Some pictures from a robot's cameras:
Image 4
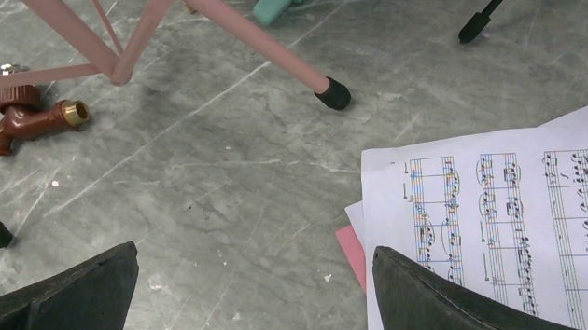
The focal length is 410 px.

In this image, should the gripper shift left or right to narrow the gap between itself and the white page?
right
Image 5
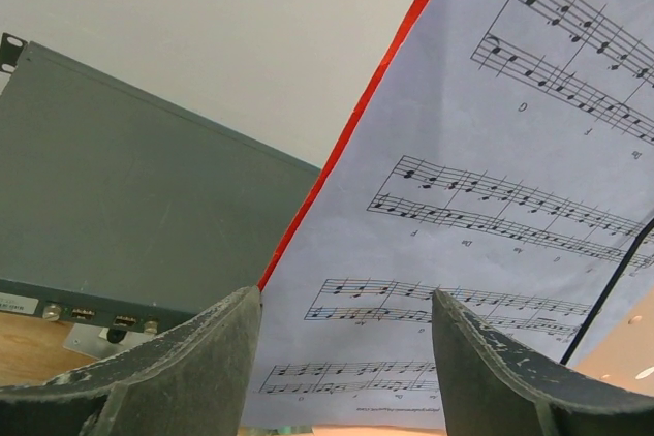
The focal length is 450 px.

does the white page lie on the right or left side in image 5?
right
